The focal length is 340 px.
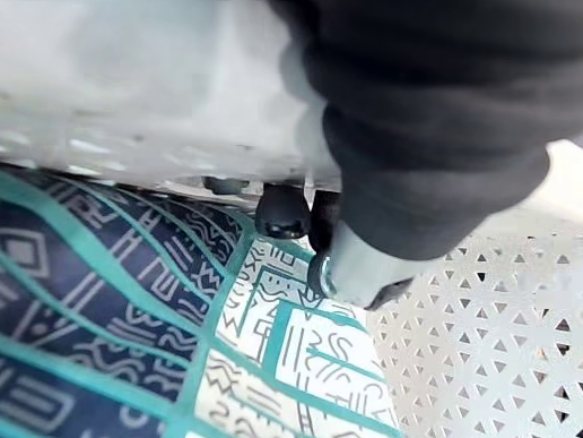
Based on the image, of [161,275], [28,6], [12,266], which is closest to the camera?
[28,6]

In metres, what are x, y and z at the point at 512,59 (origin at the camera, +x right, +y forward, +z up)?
(0.030, 0.048, 0.022)

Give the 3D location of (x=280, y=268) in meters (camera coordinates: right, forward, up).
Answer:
(-0.004, 0.125, -0.018)

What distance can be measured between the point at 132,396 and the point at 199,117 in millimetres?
60

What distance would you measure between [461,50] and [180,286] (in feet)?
0.283

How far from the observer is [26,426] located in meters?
0.057

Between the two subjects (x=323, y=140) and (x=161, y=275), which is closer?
(x=323, y=140)

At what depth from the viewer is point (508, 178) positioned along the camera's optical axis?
6.6 centimetres

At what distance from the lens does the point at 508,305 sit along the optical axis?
0.182 metres

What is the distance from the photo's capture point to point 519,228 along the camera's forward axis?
0.496 ft

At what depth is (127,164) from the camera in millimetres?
88

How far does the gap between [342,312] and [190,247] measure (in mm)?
61

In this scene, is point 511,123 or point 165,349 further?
point 165,349

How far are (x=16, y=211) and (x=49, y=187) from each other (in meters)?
0.011

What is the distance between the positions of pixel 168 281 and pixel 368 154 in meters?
0.067

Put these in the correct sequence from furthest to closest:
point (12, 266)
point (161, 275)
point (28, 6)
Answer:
point (161, 275), point (12, 266), point (28, 6)

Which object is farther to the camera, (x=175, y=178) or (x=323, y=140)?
(x=175, y=178)

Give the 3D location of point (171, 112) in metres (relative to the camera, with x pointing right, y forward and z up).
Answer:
(-0.022, 0.061, 0.019)

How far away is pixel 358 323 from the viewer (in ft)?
0.427

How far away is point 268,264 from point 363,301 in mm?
36

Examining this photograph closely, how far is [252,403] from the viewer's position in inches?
3.68

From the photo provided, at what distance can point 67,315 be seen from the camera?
0.076 m

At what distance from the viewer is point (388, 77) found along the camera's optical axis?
0.051m
